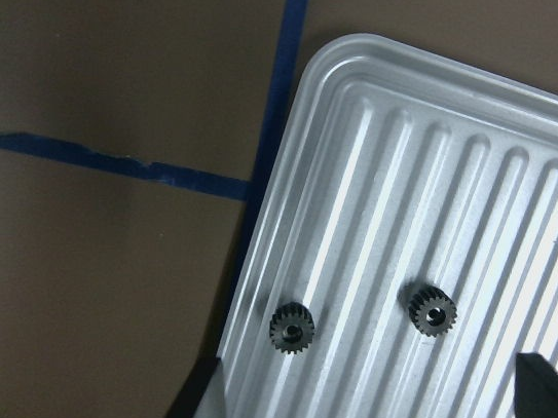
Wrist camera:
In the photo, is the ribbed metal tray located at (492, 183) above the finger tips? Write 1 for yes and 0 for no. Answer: 1.
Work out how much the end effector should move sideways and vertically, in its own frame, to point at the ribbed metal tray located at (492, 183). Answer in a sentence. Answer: It's 2.6 inches right and 2.3 inches up in the gripper's frame.
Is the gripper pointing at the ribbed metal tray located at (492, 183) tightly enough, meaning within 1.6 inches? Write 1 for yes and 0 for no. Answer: 0
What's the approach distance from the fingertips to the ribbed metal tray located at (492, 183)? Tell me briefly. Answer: About 2.9 inches along the axis.
